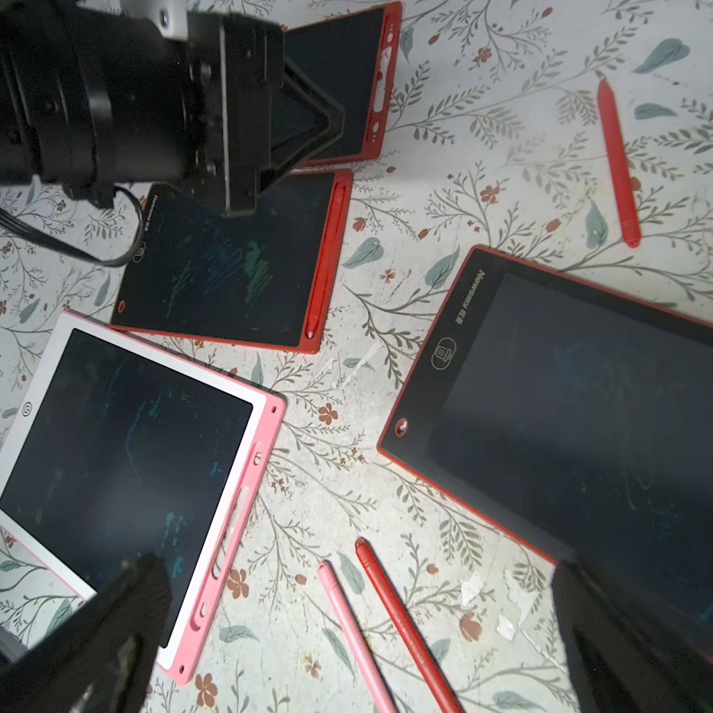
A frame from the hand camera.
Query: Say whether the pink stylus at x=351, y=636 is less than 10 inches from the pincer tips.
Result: Yes
